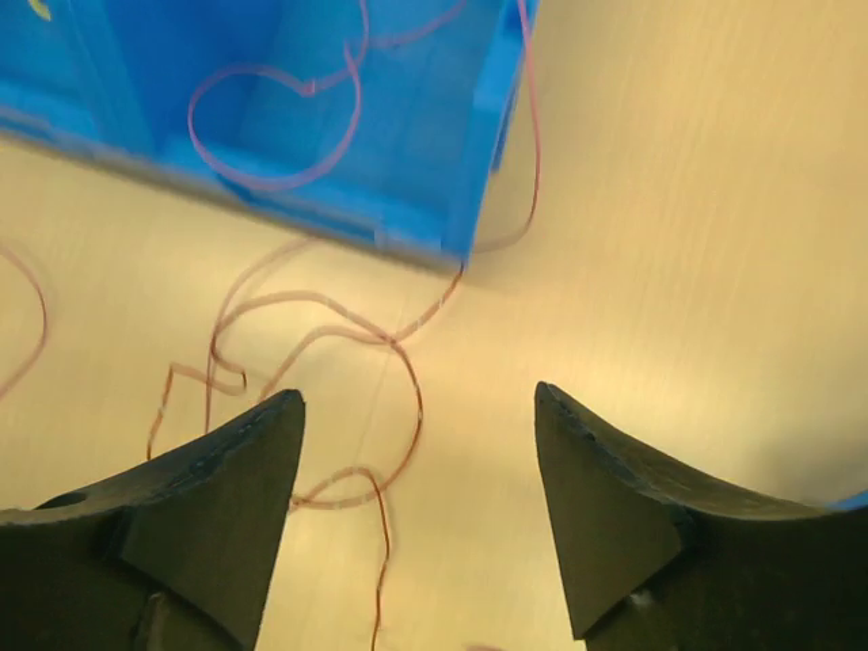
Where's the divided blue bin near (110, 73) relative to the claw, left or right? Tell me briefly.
Left, I think.
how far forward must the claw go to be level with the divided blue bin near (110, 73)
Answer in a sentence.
That'd be 4.7 in.
